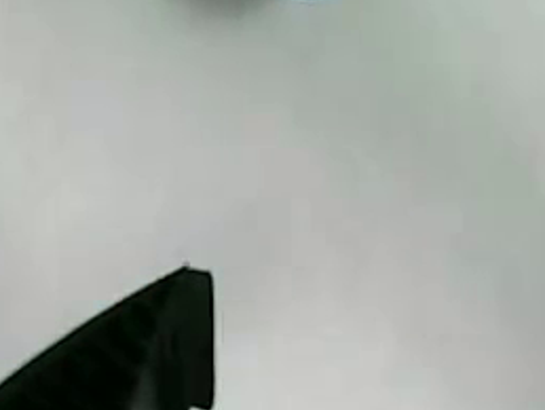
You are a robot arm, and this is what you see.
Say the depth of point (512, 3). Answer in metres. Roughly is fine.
Its depth is about 0.20 metres.

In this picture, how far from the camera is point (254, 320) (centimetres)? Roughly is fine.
Point (254, 320) sits about 23 centimetres away.

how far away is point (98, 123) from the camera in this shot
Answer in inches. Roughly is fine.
About 9 inches.

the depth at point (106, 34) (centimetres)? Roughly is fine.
About 23 centimetres from the camera.

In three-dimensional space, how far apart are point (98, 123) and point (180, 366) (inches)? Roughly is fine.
I'd say 5 inches.

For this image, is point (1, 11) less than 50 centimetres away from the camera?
Yes

